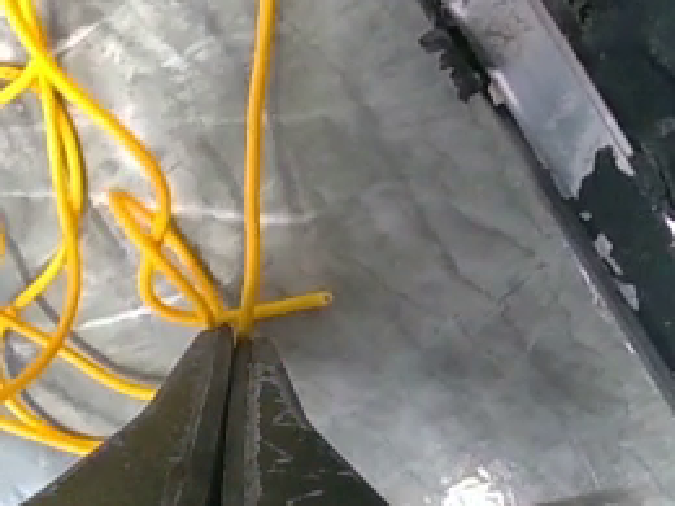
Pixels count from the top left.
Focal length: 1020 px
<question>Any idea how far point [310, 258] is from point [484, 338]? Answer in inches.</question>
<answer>Roughly 1.1 in</answer>
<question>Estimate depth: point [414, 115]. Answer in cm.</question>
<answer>Roughly 13.5 cm</answer>
